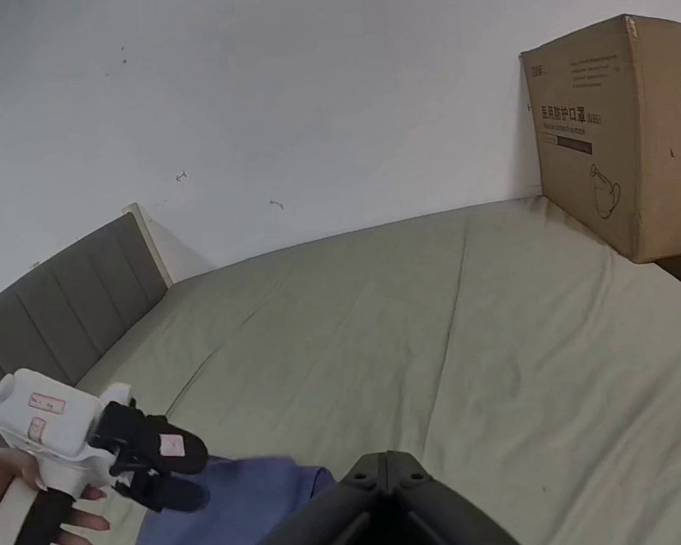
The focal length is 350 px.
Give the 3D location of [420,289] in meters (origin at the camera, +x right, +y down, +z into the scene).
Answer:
(0.161, 0.034, 0.698)

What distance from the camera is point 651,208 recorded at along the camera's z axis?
1.630ft

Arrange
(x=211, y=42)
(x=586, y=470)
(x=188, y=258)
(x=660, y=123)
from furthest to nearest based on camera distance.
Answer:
1. (x=188, y=258)
2. (x=211, y=42)
3. (x=660, y=123)
4. (x=586, y=470)

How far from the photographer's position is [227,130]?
45.70 inches

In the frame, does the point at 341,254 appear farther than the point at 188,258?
No

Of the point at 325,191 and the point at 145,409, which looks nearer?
the point at 145,409

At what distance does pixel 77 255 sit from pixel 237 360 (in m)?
0.784

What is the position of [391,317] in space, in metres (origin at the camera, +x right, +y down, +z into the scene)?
(0.093, 0.082, 0.638)

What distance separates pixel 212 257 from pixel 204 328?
58.5cm

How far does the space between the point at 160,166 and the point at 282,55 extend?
2.037ft

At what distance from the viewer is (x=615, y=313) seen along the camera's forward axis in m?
0.442

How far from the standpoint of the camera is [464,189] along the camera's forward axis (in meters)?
1.135

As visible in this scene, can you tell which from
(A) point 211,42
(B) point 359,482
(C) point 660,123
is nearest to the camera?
(B) point 359,482

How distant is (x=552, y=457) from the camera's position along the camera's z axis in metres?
0.287

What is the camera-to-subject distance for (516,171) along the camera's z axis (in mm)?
1076

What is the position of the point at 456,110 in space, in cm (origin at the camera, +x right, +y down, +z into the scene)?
(36.1, -53.7, 103.0)

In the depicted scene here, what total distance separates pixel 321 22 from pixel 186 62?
0.497 metres

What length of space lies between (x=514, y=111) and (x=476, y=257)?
616mm

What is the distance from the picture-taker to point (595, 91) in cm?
55.9

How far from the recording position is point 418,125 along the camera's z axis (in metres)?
1.073

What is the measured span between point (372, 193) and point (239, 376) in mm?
797

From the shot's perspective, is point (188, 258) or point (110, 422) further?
point (188, 258)

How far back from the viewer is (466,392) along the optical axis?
0.415 metres
